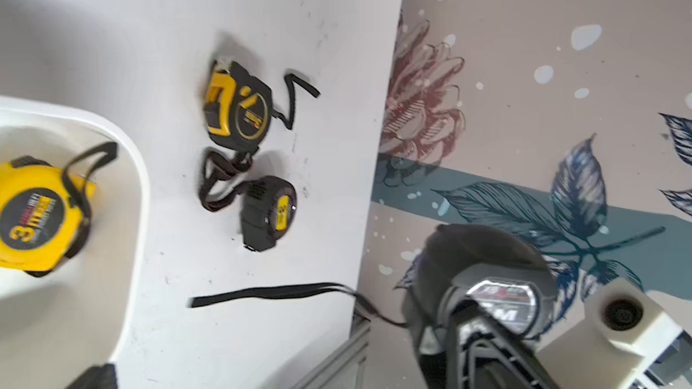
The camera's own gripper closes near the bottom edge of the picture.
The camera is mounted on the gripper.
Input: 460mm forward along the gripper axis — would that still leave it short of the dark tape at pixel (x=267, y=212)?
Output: No.
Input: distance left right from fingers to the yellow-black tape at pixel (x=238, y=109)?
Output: Left: 49mm.
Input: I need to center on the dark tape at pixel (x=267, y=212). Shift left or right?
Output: Left.
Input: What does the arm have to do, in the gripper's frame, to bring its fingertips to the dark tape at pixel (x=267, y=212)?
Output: Left: 28mm, down: 119mm and forward: 250mm.
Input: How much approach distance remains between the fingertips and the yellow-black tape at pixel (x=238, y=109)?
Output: 241mm.
